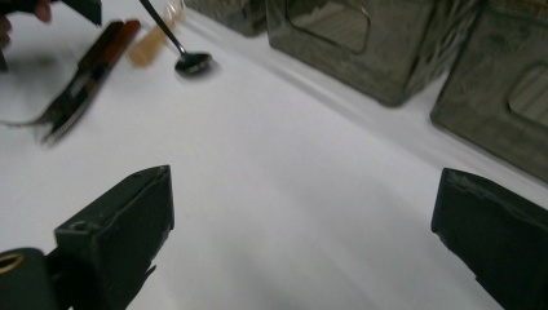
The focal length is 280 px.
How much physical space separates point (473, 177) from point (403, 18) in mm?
124

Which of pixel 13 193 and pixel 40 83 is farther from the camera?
pixel 40 83

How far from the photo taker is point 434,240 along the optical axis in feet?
0.460

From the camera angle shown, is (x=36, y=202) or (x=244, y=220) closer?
(x=244, y=220)

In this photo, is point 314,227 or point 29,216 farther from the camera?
point 29,216

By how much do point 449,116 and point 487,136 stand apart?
0.95 inches

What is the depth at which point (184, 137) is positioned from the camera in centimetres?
20.6

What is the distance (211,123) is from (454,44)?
0.192 metres

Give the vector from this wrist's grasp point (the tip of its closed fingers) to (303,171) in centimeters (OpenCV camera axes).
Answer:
(0.9, 0.4, 6.4)

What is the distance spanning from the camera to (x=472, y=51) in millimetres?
151

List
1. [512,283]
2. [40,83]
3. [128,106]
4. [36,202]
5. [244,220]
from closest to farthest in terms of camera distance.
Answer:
[512,283]
[244,220]
[36,202]
[128,106]
[40,83]

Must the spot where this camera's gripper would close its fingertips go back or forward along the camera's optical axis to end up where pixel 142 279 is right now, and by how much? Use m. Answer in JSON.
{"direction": "back", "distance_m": 0.042}

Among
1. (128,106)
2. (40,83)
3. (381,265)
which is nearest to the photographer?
(381,265)

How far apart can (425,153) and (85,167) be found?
228mm

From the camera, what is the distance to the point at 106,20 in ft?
1.211

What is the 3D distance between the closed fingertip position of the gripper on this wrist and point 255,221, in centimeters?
5.7

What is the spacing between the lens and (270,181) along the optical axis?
6.81 inches

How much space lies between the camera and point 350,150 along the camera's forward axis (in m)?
0.184

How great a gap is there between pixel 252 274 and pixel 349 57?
0.164 m

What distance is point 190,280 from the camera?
13.8cm

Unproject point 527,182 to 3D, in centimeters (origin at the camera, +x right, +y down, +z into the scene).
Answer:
(14.3, 1.6, 15.7)

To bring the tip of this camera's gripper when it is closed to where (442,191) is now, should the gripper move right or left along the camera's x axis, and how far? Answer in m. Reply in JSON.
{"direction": "right", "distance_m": 0.042}

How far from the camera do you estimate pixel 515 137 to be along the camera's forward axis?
155mm

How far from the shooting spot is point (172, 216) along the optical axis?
8.6 centimetres

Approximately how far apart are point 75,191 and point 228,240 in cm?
11.1

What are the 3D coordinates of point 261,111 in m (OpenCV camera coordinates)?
(-0.009, -0.033, 0.218)

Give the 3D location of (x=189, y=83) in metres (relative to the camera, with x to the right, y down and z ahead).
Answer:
(-0.076, -0.064, 0.253)
